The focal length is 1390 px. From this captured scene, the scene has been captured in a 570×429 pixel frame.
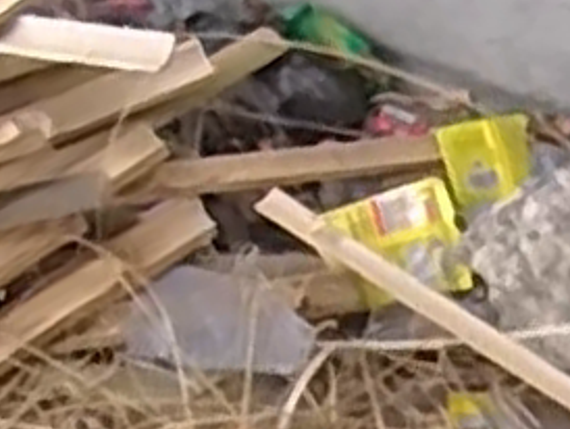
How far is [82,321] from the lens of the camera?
3.520 feet

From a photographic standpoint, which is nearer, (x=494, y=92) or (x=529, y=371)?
(x=529, y=371)

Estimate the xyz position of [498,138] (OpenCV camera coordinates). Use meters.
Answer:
(0.190, -0.068, 1.242)

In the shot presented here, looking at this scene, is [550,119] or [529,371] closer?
[529,371]

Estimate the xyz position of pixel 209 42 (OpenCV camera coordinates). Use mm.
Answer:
(-72, -162, 1304)

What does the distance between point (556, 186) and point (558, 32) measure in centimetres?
15.5

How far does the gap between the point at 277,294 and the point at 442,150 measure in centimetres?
21.5

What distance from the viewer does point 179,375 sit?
1.065 m

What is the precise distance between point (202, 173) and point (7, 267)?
7.39 inches

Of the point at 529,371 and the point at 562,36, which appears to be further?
the point at 562,36

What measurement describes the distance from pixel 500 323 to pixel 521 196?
10.3cm

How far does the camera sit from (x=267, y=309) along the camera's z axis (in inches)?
43.76

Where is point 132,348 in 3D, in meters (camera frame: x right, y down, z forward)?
(-0.119, 0.104, 1.077)

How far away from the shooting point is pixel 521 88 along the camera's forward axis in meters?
1.247

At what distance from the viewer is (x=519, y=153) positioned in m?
1.231

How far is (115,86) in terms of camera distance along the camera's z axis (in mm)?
1145

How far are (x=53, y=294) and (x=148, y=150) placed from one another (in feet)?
0.482

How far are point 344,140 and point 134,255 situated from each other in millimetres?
247

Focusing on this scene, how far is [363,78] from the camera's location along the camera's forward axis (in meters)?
1.287

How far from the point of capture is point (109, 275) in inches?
42.87

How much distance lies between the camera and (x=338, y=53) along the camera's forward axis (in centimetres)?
128.2
